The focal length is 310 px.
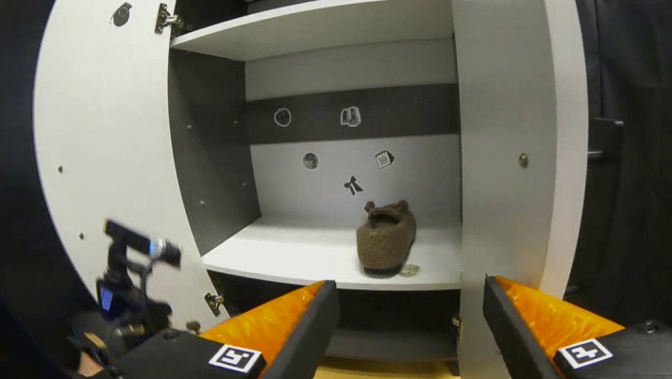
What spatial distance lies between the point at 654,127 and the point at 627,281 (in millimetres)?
636

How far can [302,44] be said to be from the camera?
1.821 feet

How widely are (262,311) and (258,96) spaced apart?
27.04 inches

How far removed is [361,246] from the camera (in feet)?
1.53

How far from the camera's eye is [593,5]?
2.023 feet

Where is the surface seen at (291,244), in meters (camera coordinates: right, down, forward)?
(-0.095, 0.127, 0.610)

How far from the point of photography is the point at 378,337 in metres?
0.54

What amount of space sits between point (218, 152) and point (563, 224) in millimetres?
637

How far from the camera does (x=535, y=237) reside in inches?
4.80

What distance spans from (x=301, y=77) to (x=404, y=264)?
1.685 feet

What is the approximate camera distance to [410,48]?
22.68 inches

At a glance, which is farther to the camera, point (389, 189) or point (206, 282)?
point (389, 189)

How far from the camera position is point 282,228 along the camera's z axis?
2.316ft

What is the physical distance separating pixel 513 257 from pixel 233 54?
0.66 m

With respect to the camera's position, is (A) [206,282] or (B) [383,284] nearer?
(B) [383,284]

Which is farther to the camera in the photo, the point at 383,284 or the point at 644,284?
the point at 644,284

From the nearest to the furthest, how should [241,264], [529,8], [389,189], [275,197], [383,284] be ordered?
1. [529,8]
2. [383,284]
3. [241,264]
4. [389,189]
5. [275,197]

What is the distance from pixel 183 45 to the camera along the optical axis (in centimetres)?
43.4

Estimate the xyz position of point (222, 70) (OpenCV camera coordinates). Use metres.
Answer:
(-0.270, -0.284, 0.598)

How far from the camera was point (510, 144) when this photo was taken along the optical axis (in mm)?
153

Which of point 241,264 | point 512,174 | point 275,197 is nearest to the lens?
point 512,174

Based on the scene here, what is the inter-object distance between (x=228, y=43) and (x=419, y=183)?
0.52 meters

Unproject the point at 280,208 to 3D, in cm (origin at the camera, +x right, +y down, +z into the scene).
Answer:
(-14.5, 5.8, 78.4)
